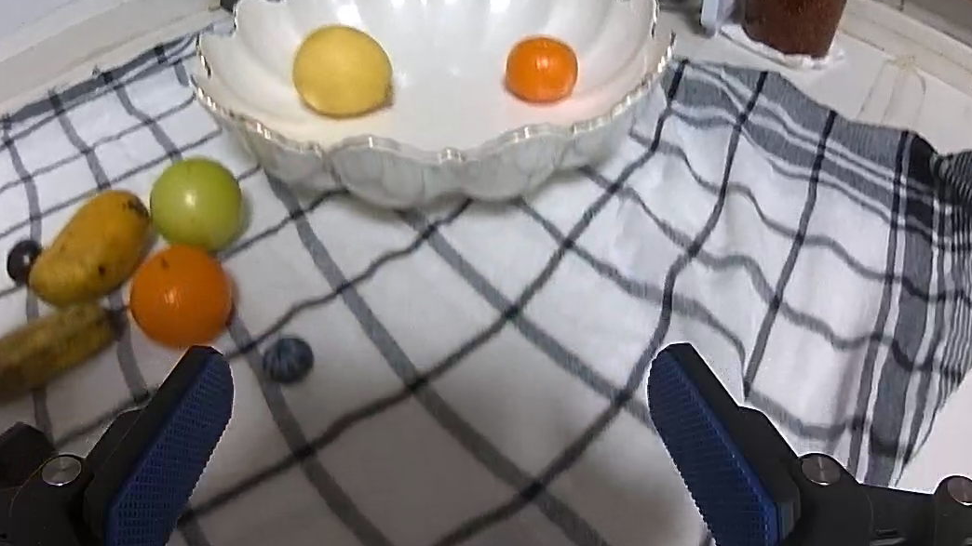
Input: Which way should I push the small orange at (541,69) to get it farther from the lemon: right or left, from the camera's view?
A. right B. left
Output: A
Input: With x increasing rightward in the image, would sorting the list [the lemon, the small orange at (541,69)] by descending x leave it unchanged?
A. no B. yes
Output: A
